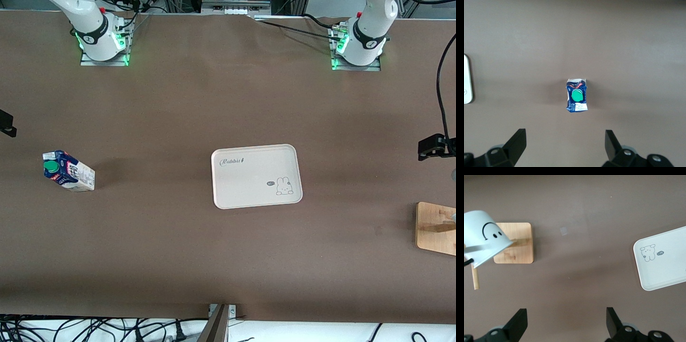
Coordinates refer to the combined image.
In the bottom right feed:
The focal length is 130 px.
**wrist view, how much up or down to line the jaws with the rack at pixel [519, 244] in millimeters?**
90 millimeters up.

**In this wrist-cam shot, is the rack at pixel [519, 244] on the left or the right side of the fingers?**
Left.

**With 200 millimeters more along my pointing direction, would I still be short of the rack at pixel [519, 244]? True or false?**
True.

